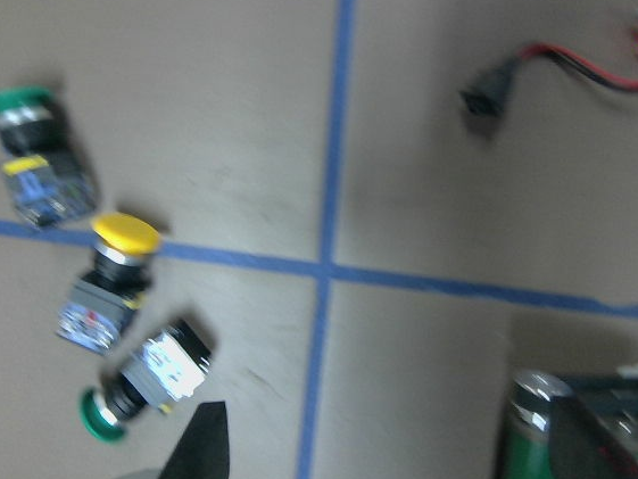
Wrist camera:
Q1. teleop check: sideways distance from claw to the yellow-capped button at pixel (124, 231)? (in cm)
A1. left: 14.1

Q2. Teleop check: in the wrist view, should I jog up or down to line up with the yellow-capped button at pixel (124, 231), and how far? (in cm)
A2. up: 3.5

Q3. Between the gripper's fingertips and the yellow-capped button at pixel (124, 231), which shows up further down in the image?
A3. the gripper's fingertips

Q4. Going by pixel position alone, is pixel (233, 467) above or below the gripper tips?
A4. below

